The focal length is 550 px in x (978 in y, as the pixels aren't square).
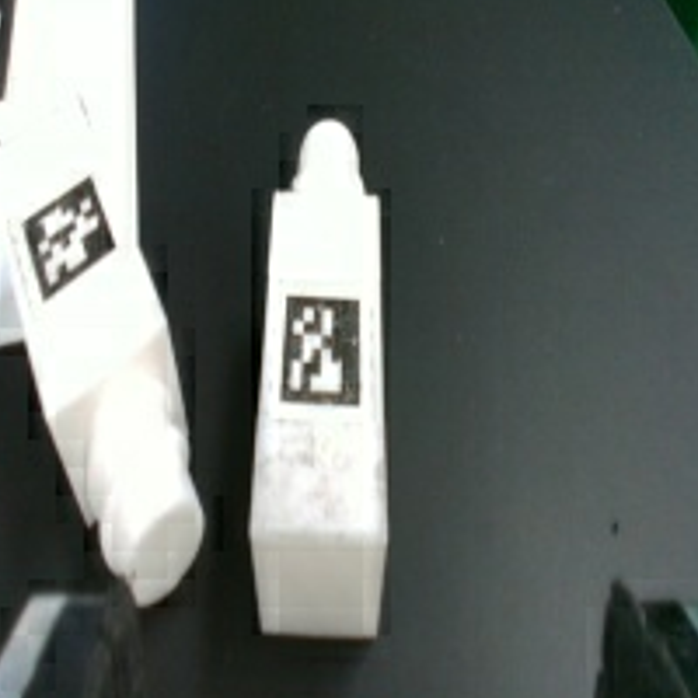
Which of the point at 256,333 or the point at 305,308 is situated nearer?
the point at 305,308

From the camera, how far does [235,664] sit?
140 millimetres

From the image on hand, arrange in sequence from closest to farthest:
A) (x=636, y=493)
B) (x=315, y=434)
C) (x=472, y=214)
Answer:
(x=315, y=434)
(x=636, y=493)
(x=472, y=214)

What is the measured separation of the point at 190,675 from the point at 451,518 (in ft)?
0.245

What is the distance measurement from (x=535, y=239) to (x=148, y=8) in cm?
17.3

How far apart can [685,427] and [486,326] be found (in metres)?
0.062

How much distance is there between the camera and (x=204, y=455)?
16.2 centimetres

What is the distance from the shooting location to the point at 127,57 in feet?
0.752

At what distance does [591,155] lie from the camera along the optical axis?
8.62 inches

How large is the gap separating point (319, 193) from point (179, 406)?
5.3 cm

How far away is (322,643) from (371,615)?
0.016 meters

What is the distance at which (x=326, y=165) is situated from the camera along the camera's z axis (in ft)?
0.564

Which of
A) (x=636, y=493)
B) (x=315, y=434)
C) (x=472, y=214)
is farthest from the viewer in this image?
(x=472, y=214)

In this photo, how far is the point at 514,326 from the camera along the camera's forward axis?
0.185m

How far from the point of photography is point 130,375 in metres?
0.137

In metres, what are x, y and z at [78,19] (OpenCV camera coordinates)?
(-0.117, -0.080, 0.237)

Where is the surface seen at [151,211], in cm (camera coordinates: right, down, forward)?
(-7.1, -2.8, 19.8)

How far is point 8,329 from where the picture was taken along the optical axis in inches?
6.88

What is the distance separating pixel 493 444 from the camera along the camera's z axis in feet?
0.549

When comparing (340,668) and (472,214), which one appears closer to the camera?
(340,668)

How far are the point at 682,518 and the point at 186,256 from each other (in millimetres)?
162

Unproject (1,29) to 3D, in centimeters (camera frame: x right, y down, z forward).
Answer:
(-14.7, -7.6, 23.2)

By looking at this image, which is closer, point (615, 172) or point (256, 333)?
point (256, 333)
